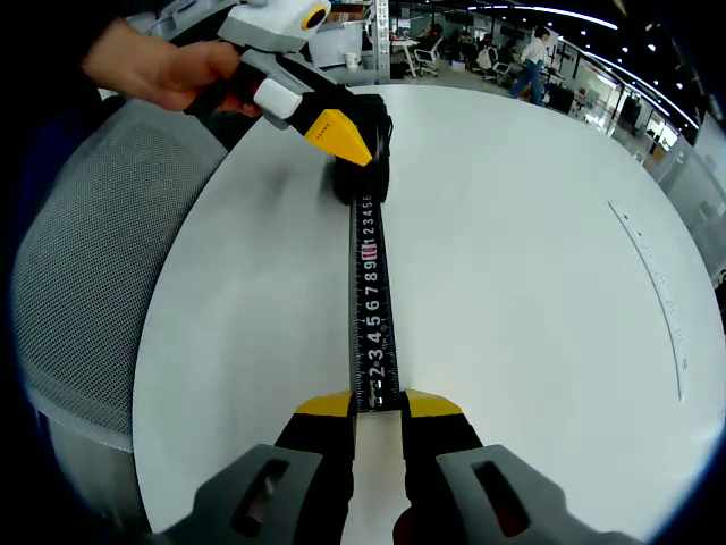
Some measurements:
Query: Estimate how far from the lens the point at (x=300, y=229) is.
a) 44.6 cm
b) 19.5 cm
c) 29.5 cm
Result: b
Query: Which one is more distant from the lens: the point at (x=389, y=467) or the point at (x=382, y=81)?
a) the point at (x=389, y=467)
b) the point at (x=382, y=81)
Result: b
Query: Compute the depth of the point at (x=521, y=369) in camera coordinates.
a) 5.7 cm
b) 12.6 cm
c) 3.9 cm
d) 8.5 cm
Result: b
Query: In terms of distance from the camera, does the point at (x=535, y=221) exceed the blade at (x=372, y=291)?
a) Yes
b) No
Result: a
